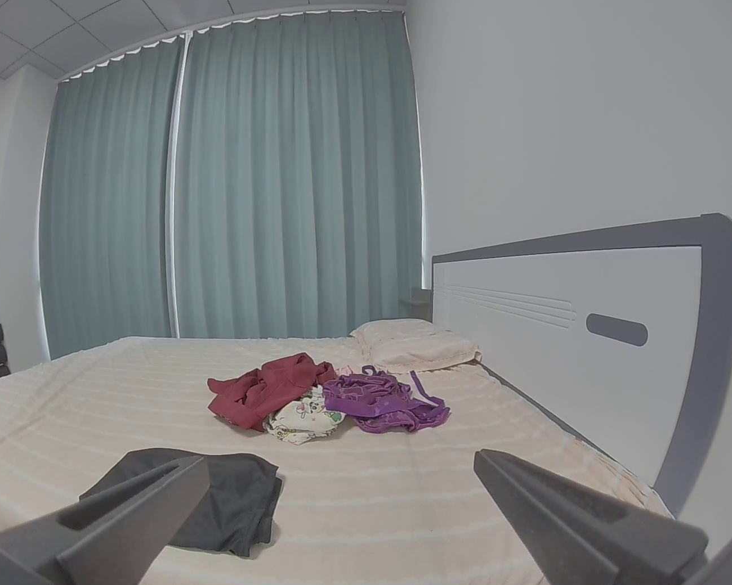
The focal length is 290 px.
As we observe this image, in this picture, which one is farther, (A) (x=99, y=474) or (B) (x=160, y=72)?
(B) (x=160, y=72)

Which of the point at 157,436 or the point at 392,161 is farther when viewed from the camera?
the point at 392,161

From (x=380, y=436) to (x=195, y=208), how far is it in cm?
195.2

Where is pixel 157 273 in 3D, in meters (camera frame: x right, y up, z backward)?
(-1.516, 0.160, -1.821)

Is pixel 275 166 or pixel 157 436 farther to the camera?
pixel 275 166

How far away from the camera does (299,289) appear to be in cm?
193.9

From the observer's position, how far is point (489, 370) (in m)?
0.972

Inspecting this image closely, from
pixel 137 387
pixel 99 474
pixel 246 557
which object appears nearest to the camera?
pixel 246 557

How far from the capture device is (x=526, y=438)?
568mm

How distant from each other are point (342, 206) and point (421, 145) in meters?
0.688

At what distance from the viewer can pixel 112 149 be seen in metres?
1.691

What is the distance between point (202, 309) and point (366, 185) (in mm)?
1434

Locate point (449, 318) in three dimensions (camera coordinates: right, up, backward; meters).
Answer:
(0.406, -0.121, -1.395)

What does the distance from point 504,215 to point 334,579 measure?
40.18 inches

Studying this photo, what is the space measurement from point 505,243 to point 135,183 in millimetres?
2430

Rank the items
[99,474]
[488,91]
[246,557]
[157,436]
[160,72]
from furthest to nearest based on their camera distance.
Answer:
[160,72], [488,91], [157,436], [99,474], [246,557]

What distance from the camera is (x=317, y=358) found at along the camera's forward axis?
1225mm

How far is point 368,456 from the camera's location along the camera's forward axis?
1.771 feet

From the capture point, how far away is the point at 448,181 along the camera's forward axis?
56.66 inches

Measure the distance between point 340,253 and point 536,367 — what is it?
4.786 feet

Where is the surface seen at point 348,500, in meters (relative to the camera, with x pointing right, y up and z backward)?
(-0.021, -0.343, -0.413)

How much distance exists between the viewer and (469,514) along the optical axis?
375mm

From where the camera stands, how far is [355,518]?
374 mm
